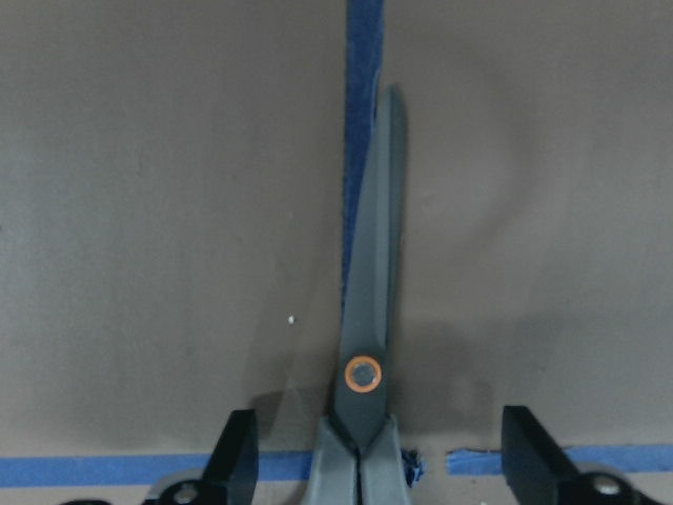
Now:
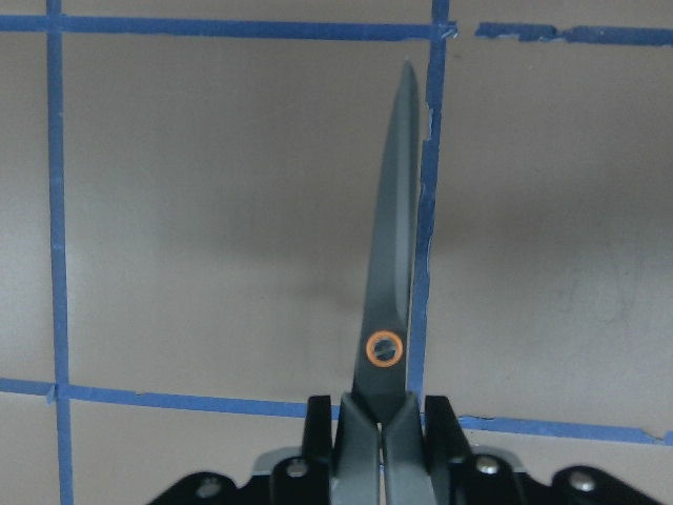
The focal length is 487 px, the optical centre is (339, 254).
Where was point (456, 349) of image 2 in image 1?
[438, 313]
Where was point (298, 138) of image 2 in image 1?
out of view
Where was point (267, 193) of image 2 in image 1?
out of view
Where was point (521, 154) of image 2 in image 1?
out of view
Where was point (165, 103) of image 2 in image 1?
out of view
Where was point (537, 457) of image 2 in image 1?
out of view
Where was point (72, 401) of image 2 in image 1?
out of view
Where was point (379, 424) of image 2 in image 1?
moved
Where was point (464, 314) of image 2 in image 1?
[452, 235]
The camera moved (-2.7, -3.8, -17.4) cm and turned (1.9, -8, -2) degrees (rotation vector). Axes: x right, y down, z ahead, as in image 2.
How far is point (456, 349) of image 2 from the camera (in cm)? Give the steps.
Same point in image 1: (438, 313)
Lens distortion: small
Without the rotation = (438, 313) rotated by (-1.9, 8, 2) degrees = (509, 337)
Disparity in x = 509 - 456 = 53 px
Pixels from centre = 509 - 339 = 170 px
Depth = (focal length · move right - pixels from centre · move ahead) / disparity = (487 · (-2.7) - 170 · (-17.4)) / 53 = (-1314.9 - (-2958)) / 53 = 1643.1 / 53 = 31.0 cm
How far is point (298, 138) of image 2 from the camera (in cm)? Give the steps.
Same point in image 1: out of view, so can't triangulate
Depth by eye ≈ 30.8 cm
